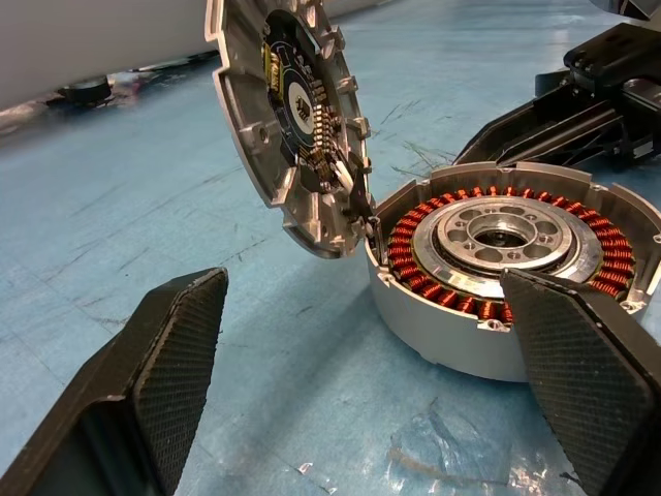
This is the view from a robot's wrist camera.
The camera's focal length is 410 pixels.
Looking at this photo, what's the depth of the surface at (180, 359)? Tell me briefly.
That's 2.9 inches.
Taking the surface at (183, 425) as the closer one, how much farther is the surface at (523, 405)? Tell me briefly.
Approximately 1.8 inches.
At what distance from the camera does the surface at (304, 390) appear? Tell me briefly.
The surface at (304, 390) sits about 5.3 inches away.
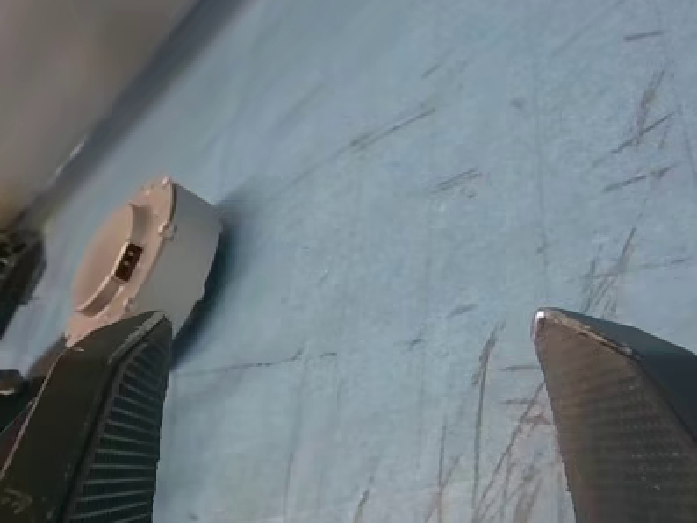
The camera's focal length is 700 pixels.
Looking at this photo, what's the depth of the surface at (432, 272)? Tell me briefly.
That's 8.0 inches.
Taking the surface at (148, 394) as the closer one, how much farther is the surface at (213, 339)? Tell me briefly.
Approximately 7.9 inches.
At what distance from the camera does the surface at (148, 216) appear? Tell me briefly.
The surface at (148, 216) sits about 12.2 inches away.
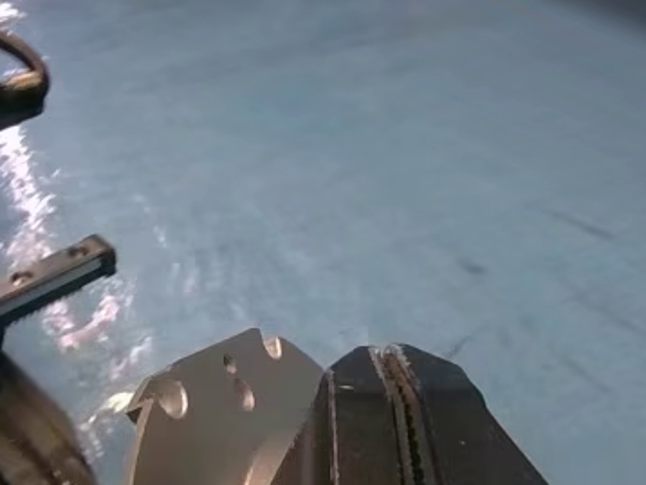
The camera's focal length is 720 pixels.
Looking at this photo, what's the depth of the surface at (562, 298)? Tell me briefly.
That's 11.2 inches.
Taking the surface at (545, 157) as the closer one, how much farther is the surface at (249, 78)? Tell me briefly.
Approximately 4.1 inches.
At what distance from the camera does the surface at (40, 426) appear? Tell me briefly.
The surface at (40, 426) sits about 7.3 inches away.
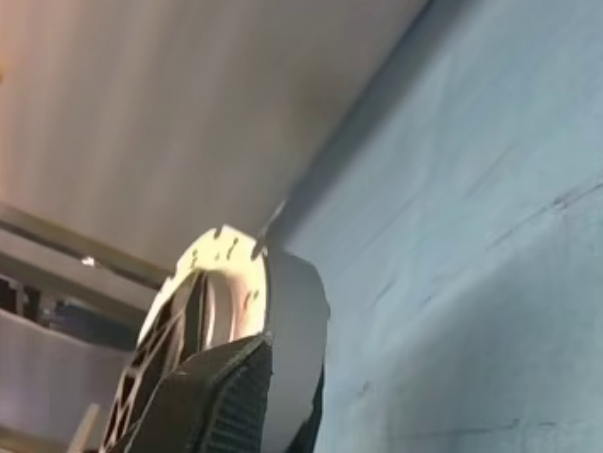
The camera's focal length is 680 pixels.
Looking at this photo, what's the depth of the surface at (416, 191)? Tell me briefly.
That's 16.9 inches.
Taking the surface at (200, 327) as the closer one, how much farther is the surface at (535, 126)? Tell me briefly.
Approximately 3.5 inches.
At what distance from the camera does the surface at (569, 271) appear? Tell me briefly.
The surface at (569, 271) sits about 9.0 inches away.
